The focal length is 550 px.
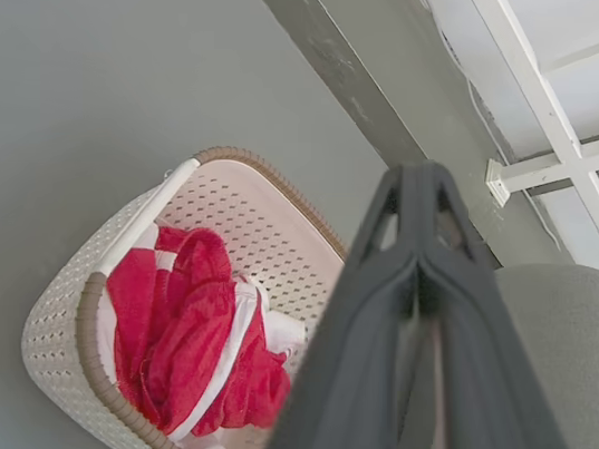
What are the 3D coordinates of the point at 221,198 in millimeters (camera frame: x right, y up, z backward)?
(-69, 25, -515)

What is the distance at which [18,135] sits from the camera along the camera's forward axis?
0.494 metres

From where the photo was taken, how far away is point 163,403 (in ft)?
1.497

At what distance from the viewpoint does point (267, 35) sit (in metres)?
0.744

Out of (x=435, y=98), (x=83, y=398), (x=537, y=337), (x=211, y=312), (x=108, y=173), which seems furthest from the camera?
(x=435, y=98)

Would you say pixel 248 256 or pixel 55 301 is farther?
pixel 248 256

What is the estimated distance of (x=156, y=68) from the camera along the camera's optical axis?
0.606 meters

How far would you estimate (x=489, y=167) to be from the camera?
3.367ft

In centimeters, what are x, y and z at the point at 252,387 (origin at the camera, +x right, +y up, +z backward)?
(-3.9, -14.5, -52.6)

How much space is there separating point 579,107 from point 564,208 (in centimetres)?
26.6

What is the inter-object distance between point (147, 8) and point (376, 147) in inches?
16.07

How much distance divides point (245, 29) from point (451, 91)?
0.443 metres

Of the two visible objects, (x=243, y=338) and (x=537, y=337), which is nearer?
(x=243, y=338)

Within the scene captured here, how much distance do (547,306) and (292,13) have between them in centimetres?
52.4

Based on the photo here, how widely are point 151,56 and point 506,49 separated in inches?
20.83

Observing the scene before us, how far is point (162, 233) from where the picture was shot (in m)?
0.527

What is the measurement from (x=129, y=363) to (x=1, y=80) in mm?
262

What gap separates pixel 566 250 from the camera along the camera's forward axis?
1278 millimetres

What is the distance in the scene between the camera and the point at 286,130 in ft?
2.400

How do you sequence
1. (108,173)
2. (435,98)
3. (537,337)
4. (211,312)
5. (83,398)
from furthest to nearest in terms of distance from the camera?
1. (435,98)
2. (537,337)
3. (108,173)
4. (211,312)
5. (83,398)

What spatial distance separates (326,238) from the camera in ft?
1.762

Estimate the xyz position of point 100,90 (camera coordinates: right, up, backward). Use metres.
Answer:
(-0.192, 0.132, -0.555)

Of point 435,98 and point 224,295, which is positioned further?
point 435,98
